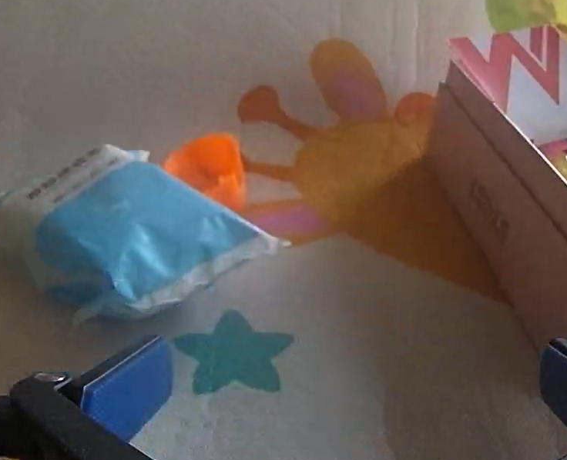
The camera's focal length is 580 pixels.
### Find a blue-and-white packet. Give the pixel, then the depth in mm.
(129, 226), 205 mm

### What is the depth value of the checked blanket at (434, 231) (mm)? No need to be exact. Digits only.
Not visible

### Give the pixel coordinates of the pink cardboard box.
(538, 249)

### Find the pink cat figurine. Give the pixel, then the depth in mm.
Pink cat figurine not found

